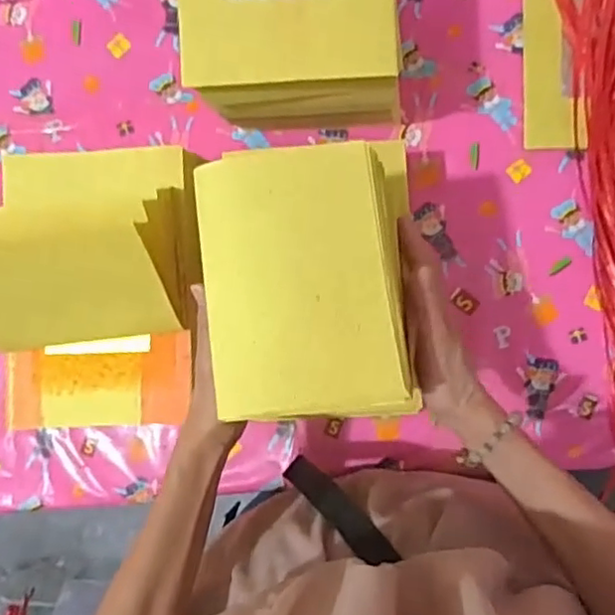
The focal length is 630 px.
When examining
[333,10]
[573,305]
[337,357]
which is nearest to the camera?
[337,357]

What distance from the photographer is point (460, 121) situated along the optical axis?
0.62 m

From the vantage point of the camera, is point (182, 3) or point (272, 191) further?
point (182, 3)

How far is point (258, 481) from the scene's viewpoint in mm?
630

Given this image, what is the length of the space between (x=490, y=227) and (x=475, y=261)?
3.8 cm

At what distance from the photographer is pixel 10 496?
0.67 meters

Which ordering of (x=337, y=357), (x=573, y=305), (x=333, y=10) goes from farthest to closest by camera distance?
1. (x=573, y=305)
2. (x=333, y=10)
3. (x=337, y=357)

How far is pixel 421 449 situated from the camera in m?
0.62

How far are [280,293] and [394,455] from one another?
0.30 meters

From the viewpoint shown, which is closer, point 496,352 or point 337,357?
point 337,357

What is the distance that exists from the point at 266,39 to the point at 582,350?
15.94 inches

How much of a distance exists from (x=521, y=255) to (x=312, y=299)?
1.030 ft

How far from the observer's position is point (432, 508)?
46.6 centimetres

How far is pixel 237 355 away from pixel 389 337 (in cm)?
9.3

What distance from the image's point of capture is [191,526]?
0.44 meters

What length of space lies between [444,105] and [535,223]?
14.8cm

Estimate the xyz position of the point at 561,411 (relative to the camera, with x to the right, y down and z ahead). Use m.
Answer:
(0.250, 0.102, 0.605)

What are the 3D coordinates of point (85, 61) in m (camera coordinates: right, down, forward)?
(-0.225, -0.252, 0.661)

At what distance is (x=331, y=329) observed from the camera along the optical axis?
38.2 cm

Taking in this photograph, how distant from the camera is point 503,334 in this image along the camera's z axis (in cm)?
61.3

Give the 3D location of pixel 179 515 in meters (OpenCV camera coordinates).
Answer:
(-0.086, 0.142, 0.438)

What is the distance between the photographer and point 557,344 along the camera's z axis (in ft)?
1.99

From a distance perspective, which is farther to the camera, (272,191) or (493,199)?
(493,199)
